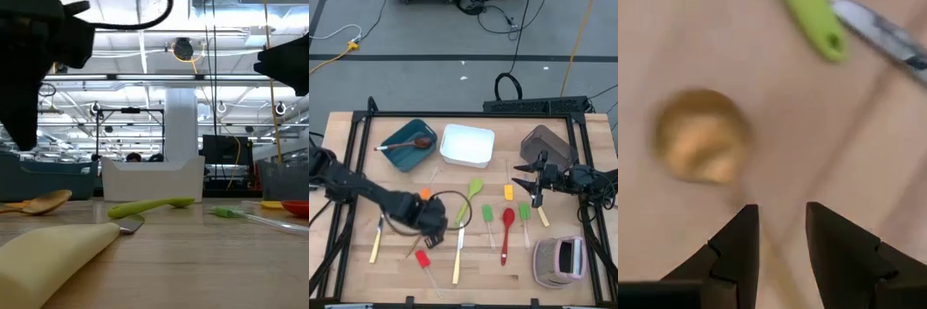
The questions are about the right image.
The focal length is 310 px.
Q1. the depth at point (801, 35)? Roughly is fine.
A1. 17cm.

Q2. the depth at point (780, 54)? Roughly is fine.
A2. 17cm.

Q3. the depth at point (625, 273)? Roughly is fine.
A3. 17cm.

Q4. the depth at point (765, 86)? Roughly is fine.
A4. 17cm.

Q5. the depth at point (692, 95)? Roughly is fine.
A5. 16cm.

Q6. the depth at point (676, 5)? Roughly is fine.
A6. 16cm.

